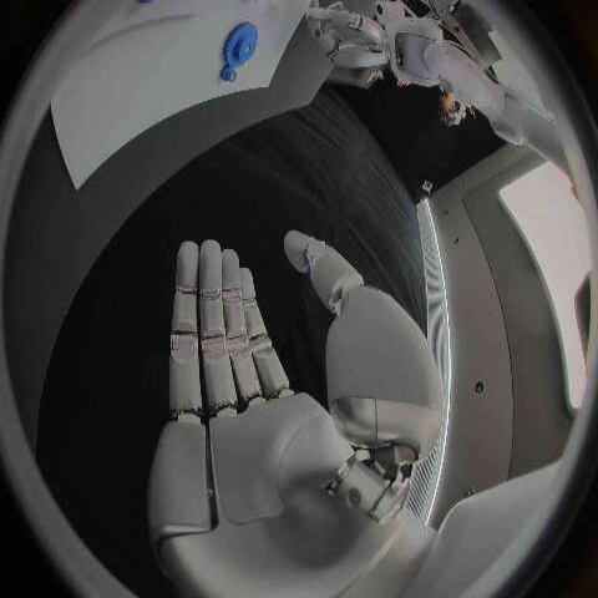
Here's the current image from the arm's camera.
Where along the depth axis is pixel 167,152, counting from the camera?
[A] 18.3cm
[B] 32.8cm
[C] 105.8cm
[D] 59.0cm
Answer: A
